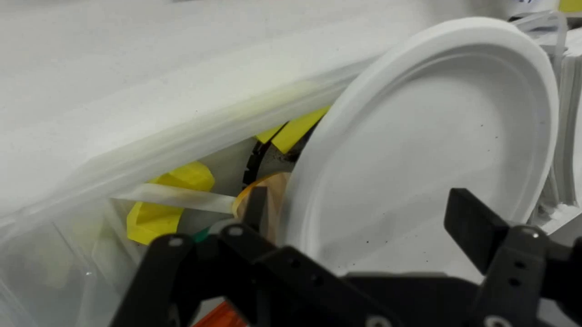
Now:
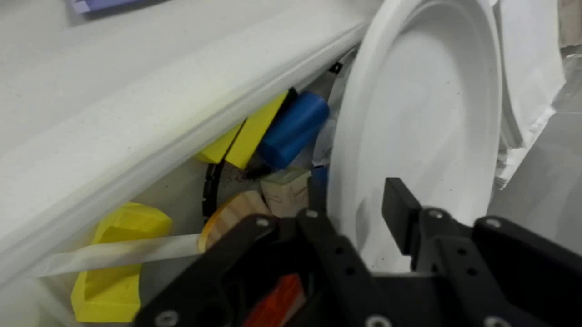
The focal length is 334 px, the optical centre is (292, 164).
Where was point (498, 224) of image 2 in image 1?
on the gripper
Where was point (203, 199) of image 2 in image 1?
[247, 169]
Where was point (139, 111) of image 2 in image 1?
[211, 83]
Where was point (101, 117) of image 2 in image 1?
[179, 82]
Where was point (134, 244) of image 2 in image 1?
[181, 191]
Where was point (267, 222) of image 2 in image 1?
on the gripper
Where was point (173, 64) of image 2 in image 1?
[249, 48]
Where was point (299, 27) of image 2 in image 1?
[375, 32]
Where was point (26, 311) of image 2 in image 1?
[94, 218]
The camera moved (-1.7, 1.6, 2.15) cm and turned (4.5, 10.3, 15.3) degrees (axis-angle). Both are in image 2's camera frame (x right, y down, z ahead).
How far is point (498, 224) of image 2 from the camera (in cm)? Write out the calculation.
Same point in image 1: it moves with the camera, so can't triangulate
Depth ≈ 11.7 cm
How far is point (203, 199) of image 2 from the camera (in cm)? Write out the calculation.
Same point in image 1: (247, 169)
Lens distortion: small
Corrected for the turn = (247, 169) rotated by (-4.5, -10.3, -15.3) degrees = (191, 216)
Shift in y = 216 − 199 = 17 px
Pixels from centre = 216 − 164 = 52 px
Depth = (focal length × move down − pixels from centre × move ahead) ÷ shift = (334 × 1.6 − 52 × 2.15) ÷ 17 = (534.4 − 111.8) ÷ 17 = 422.6 ÷ 17 = 24.9 cm
